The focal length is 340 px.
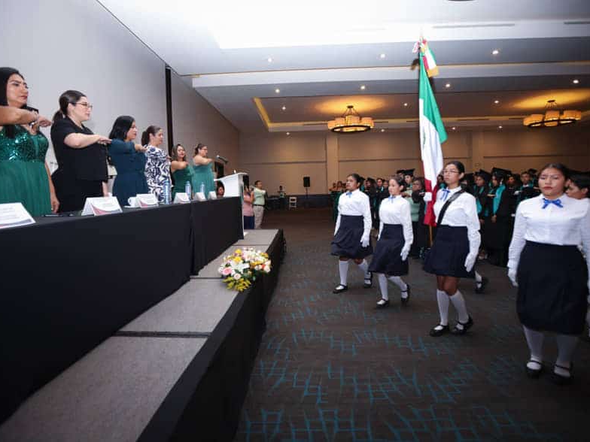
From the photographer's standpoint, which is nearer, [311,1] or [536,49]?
[311,1]

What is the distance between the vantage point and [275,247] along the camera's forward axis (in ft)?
17.1

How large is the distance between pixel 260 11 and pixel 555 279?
5.82 meters

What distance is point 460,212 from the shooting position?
2.96 meters

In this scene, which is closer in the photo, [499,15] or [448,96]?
[499,15]

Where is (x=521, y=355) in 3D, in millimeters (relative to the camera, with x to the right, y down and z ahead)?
(1790, 1063, 2688)

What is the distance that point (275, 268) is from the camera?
15.6 ft

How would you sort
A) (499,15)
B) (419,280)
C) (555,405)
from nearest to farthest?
(555,405) → (419,280) → (499,15)

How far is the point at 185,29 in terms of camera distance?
596 cm

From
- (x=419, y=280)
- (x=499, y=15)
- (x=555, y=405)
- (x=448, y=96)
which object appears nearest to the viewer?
(x=555, y=405)

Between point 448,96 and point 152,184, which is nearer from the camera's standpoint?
point 152,184

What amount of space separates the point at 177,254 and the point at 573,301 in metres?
2.84

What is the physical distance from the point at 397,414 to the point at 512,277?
1.33 m

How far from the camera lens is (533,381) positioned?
7.65 feet

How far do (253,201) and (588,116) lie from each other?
54.3ft

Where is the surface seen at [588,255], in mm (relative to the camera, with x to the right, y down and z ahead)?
(1884, 224, 2178)

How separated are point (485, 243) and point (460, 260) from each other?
12.9 ft

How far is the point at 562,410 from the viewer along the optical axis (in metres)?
2.02

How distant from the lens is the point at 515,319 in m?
3.42

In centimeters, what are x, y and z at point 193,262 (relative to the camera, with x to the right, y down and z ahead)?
(-97, 40, 322)

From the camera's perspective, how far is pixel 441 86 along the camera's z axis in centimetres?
986

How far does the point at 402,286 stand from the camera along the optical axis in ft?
12.7

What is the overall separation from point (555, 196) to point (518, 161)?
20085 millimetres
